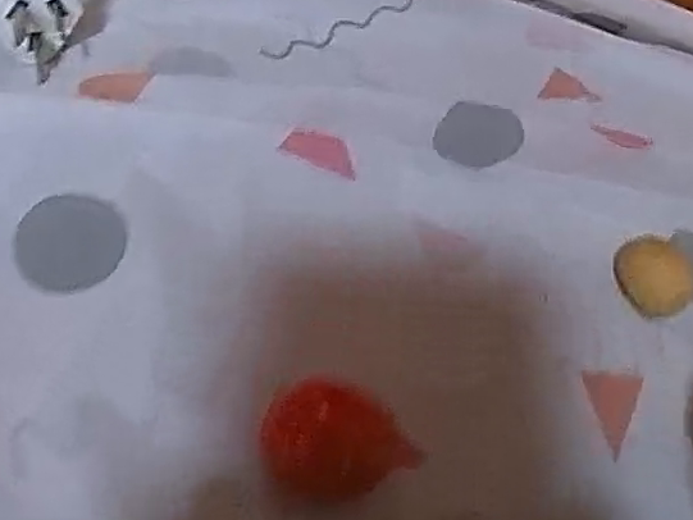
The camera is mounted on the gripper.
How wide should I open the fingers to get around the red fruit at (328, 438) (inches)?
1.1 inches

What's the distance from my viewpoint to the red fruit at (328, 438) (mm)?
165 millimeters

